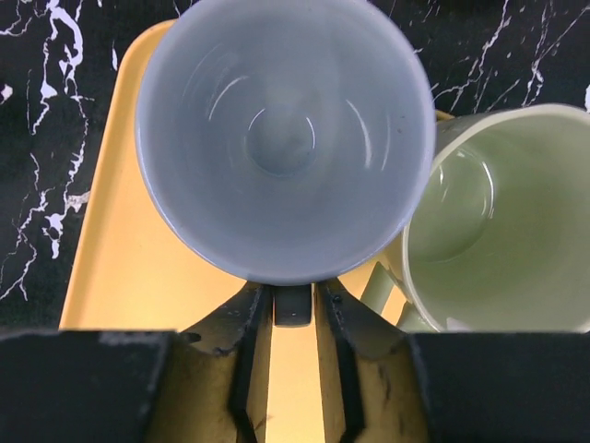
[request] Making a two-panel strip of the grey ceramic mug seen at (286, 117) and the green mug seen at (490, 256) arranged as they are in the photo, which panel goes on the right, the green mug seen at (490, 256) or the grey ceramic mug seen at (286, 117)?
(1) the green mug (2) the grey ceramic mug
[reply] 1
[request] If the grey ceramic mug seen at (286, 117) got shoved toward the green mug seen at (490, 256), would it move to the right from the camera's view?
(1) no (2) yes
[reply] 2
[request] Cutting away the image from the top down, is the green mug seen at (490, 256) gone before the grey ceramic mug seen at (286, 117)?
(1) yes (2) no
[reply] 2
